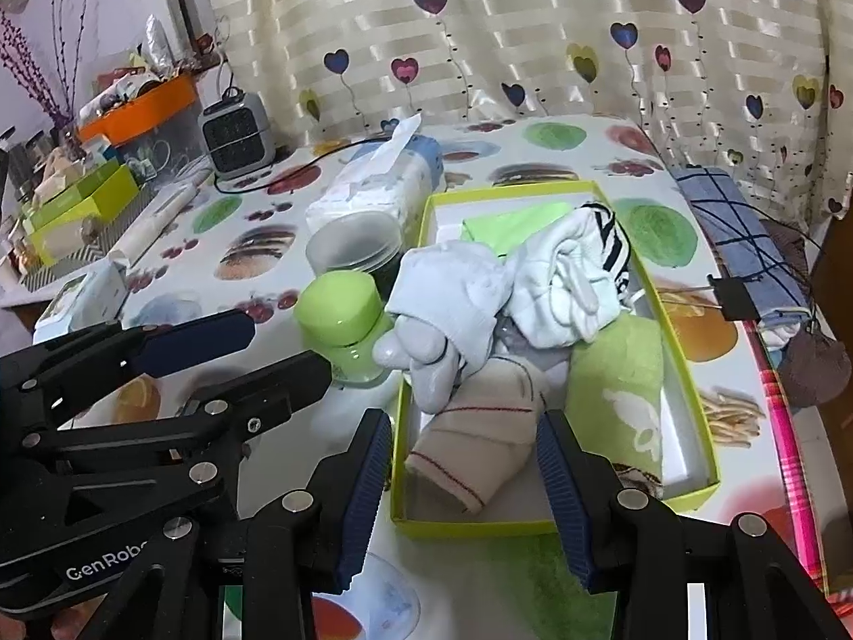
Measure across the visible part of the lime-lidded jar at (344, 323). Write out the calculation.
Physical size ≈ 7.5 cm
Edges: (324, 274), (370, 385)
Size in pixels = √((370 − 324)² + (385 − 274)²) = 120 px
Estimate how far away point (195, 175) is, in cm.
70.3
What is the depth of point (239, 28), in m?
0.53
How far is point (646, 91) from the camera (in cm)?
59.7
